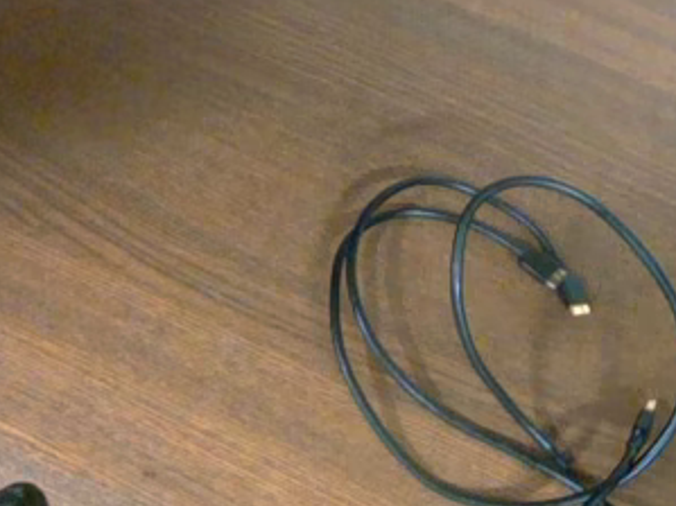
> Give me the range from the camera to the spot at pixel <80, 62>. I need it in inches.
roughly 19.4 inches
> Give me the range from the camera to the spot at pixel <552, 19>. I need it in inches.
roughly 20.1 inches
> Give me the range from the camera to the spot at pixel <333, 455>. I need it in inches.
roughly 15.1 inches
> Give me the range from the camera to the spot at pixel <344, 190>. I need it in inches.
roughly 17.8 inches
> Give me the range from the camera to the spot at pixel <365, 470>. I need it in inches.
roughly 14.9 inches
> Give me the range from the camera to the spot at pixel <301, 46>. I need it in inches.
roughly 19.7 inches
